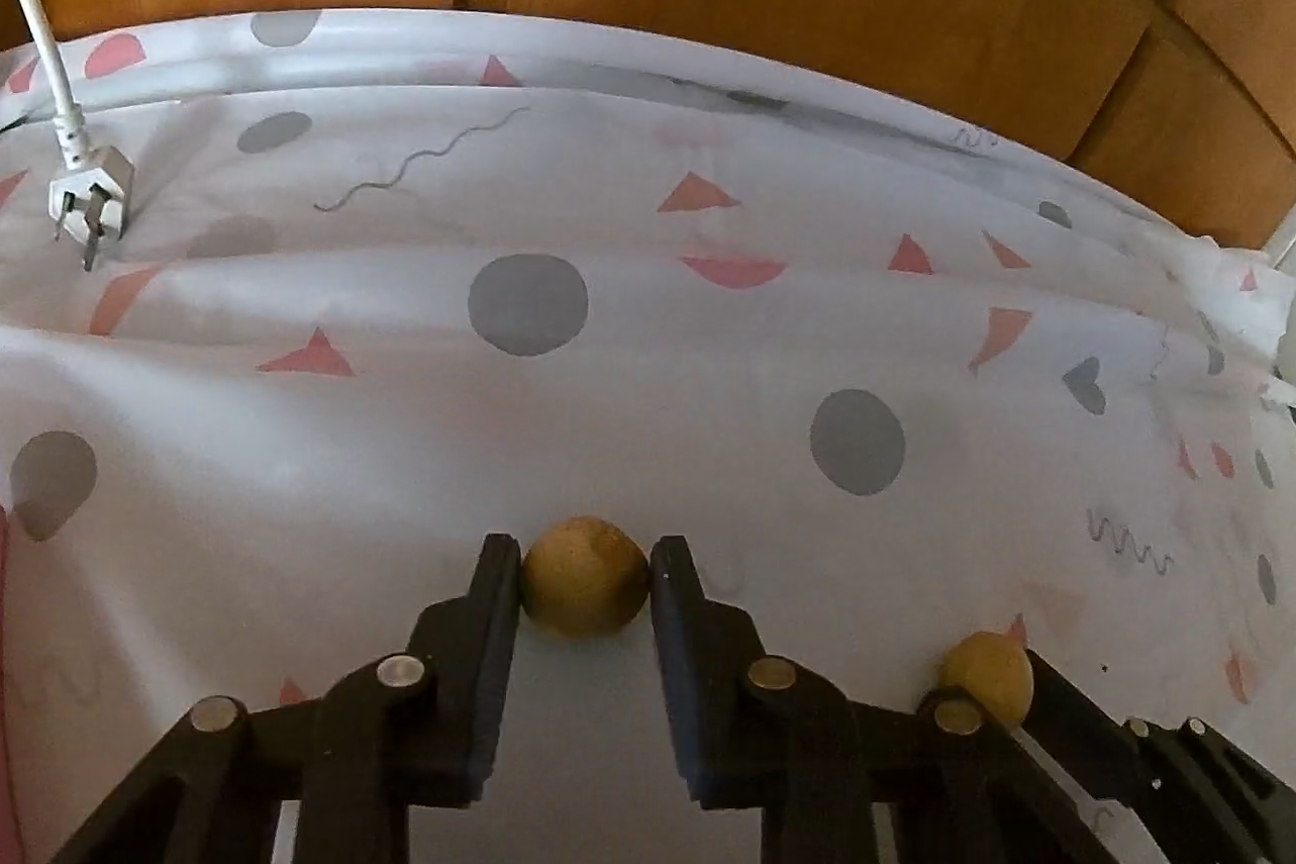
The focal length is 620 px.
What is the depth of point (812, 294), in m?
0.168
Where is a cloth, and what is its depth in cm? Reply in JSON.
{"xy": [432, 284], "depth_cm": 15.6}
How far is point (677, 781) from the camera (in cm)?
10.9
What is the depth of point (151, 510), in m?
0.116
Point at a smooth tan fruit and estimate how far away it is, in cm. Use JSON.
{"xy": [584, 580], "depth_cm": 11.1}
